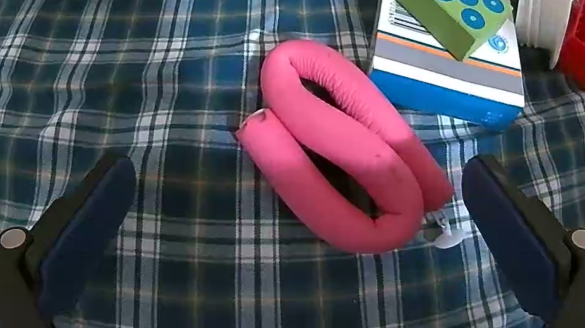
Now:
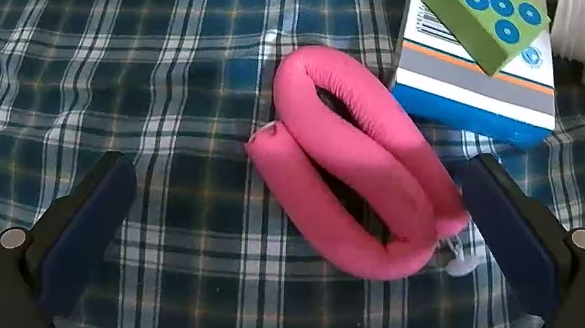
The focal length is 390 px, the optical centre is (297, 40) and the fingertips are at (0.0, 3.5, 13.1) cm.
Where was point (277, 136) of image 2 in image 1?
[266, 122]
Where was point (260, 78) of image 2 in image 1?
[246, 73]
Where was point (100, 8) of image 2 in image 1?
[90, 15]
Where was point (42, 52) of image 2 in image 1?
[34, 57]
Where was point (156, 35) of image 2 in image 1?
[145, 38]
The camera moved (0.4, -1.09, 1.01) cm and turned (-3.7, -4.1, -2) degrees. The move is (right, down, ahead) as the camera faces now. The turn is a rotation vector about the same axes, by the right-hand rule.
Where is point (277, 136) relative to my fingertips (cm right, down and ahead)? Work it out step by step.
In image 1: (266, 122)
Lens distortion: small
Without the rotation = (266, 122) rotated by (3.7, 4.1, 2) degrees = (292, 95)
Shift in y = 95 − 136 = -41 px
Pixels from centre = 95 − 40 = 55 px
Depth = (focal length × move down − pixels from centre × move ahead) / shift = (390 × (-1.09) − 55 × 1.01) / (-41) = (-425.1 − 55.55) / (-41) = -480.65 / (-41) = 11.7 cm
Right of the camera = (x − centre x) × depth / focal length = (277 − 297) × 11.7 / 390 = -0.6 cm
Down from the camera = (y − centre y) × depth / focal length = (136 − 40) × 11.7 / 390 = 2.9 cm
From the fingertips = (right, down, depth) − fingertips = (-0.6, 2.9, 11.7) − (0.0, 3.5, 13.1) = (-0.6, -0.6, -1.4) cm
Between the fingers? yes
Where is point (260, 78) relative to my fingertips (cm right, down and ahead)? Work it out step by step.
In image 1: (246, 73)
Lens distortion: small
Without the rotation = (246, 73) rotated by (3.7, 4.1, 2) degrees = (274, 46)
Shift in y = 46 − 78 = -32 px
Pixels from centre = 46 − 40 = 6 px
Depth = (focal length × move down − pixels from centre × move ahead) / shift = (390 × (-1.09) − 6 × 1.01) / (-32) = (-425.1 − 6.06) / (-32) = -431.16 / (-32) = 13.5 cm
Right of the camera = (x − centre x) × depth / focal length = (260 − 297) × 13.5 / 390 = -1.3 cm
Down from the camera = (y − centre y) × depth / focal length = (78 − 40) × 13.5 / 390 = 1.3 cm
From the fingertips = (right, down, depth) − fingertips = (-1.3, 1.3, 13.5) − (0.0, 3.5, 13.1) = (-1.3, -2.2, 0.4) cm
Between the fingers? no
